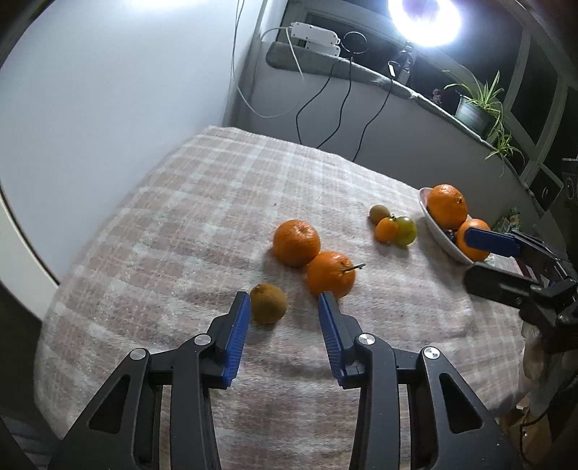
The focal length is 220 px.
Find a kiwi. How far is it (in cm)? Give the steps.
Location: (268, 303)
Endpoints: (267, 283), (271, 324)
Apparent size = √((271 - 267)² + (324 - 283)²) = 41 px
Real size ≈ 2.8 cm
Depth = focal length · real size / apparent size = 220 · 2.8 / 41 = 15.0 cm
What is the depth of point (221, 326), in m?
0.087
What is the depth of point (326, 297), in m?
0.112
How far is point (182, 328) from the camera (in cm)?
12.7
